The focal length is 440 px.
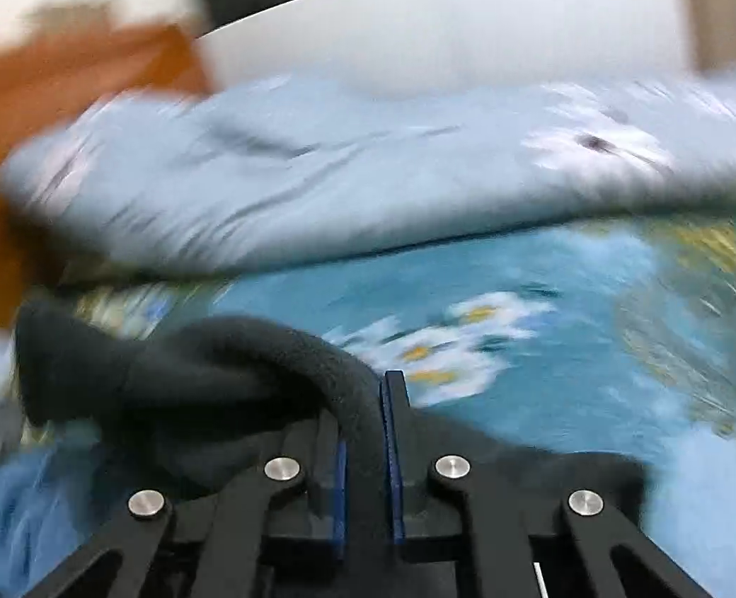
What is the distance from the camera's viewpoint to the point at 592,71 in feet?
4.561

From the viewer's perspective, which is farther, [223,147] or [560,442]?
[223,147]

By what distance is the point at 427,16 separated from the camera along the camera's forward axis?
1.417 metres

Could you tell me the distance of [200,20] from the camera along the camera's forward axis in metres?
1.562

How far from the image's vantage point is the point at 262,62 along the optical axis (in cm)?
163.3

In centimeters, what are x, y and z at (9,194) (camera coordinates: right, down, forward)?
(-70.9, -19.5, 62.5)

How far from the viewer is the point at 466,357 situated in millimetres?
369

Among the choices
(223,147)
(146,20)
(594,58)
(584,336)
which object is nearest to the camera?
(584,336)

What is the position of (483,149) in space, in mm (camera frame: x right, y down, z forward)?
(175, -224, 615)

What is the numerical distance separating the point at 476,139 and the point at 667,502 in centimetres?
60.0

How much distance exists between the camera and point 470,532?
0.064m

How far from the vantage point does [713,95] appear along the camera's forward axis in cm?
74.2

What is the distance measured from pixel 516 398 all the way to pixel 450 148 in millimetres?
470

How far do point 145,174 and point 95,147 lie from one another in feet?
0.446

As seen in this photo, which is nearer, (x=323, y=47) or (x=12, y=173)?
(x=12, y=173)

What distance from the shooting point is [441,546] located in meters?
0.069

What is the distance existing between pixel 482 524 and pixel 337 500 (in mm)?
27
